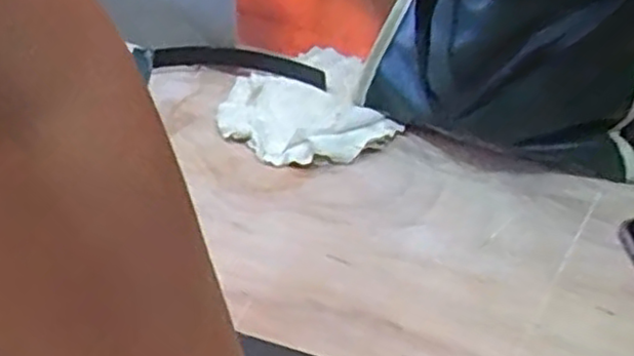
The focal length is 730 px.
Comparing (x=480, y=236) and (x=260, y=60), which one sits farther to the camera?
(x=260, y=60)

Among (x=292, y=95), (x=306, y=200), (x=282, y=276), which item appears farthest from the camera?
(x=292, y=95)

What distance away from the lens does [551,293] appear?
0.530 metres

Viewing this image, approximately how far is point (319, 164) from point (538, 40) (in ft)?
0.714

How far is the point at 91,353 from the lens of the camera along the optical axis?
23.7 centimetres

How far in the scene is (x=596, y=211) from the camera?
23.27 inches

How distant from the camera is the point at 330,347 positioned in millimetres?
513

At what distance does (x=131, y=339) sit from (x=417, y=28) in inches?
18.19

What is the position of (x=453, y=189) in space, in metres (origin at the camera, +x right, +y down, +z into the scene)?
(0.117, 0.010, 0.632)

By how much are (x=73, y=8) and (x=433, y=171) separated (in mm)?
475

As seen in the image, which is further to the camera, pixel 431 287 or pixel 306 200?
pixel 306 200

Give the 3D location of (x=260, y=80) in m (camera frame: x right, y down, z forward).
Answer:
(-0.060, -0.100, 0.770)

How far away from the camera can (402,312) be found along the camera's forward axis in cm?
52.9

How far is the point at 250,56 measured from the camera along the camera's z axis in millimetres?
769

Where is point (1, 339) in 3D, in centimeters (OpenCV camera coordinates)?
(-10.8, 5.5, 24.5)

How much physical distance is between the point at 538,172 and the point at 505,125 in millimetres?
57

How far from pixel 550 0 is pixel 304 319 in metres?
0.289

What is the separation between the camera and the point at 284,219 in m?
0.618

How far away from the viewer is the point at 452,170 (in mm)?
654

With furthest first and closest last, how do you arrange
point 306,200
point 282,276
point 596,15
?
point 306,200 > point 282,276 > point 596,15

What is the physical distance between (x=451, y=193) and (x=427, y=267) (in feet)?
0.298

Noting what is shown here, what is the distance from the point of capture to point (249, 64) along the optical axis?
0.773 m
